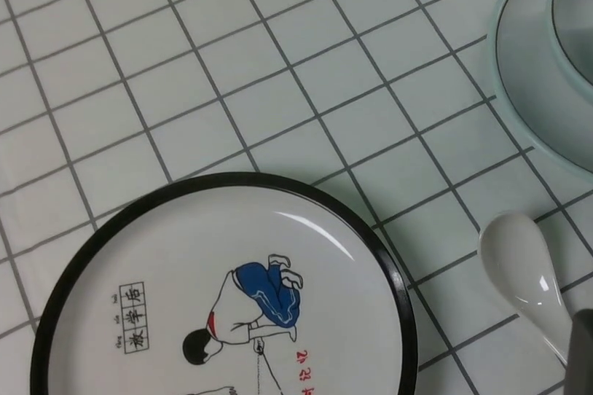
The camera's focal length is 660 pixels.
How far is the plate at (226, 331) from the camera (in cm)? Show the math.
True span ≈ 18.4 cm
Edges: (45, 309), (411, 309)
Span in the image = 411 - 45 = 366 px
Distance from the camera = focal length · true span / span in the image = 660 · 18.4 / 366 = 33.2 cm
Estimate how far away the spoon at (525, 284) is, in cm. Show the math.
True span ≈ 7.2 cm
Edges: (500, 215), (549, 346)
Span in the image = √((549 - 500)² + (346 - 215)²) = 140 px
Distance from the camera = focal length · true span / span in the image = 660 · 7.2 / 140 = 33.9 cm
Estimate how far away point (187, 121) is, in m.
0.397
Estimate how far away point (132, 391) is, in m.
0.332
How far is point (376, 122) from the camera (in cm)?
39.6
